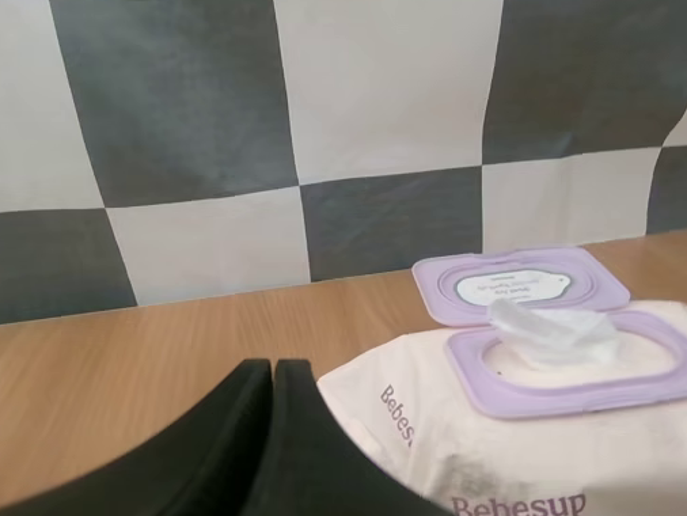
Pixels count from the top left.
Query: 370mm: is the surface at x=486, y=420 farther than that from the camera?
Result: no
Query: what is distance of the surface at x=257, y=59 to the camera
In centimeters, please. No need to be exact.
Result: I'd estimate 38cm.
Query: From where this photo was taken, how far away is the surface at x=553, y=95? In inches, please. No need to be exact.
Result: 16in.
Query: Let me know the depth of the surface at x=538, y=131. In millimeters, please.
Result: Somewhere near 430mm.
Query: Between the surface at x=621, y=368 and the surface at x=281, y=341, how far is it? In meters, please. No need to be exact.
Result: Roughly 0.23m in a straight line.
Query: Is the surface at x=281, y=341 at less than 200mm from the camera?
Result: no
